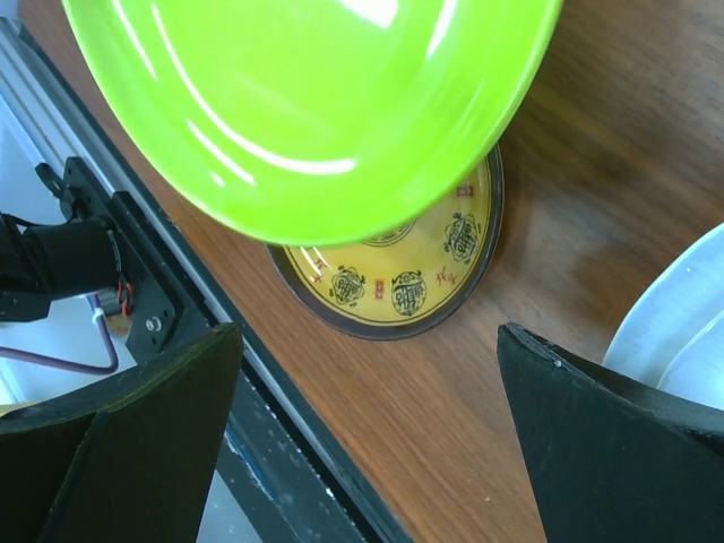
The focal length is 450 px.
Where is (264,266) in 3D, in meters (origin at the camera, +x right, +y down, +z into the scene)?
(-0.073, -0.008, 0.303)

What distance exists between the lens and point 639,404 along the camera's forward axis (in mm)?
79

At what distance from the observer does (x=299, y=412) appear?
1.050ft

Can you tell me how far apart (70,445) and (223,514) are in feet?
1.295

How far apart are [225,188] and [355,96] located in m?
0.055

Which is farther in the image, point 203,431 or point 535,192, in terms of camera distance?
point 535,192

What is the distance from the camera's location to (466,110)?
100 millimetres

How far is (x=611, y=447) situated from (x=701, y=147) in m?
0.128

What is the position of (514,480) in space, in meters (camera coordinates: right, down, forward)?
(0.073, 0.103, 0.226)

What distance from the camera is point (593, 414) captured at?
85 mm

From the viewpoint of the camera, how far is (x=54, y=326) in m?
0.554

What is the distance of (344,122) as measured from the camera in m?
0.125

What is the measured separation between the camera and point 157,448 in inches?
3.64

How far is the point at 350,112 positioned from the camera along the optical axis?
123 millimetres

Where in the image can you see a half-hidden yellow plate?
(398, 285)

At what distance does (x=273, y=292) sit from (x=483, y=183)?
169 millimetres

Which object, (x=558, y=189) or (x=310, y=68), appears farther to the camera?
(x=558, y=189)
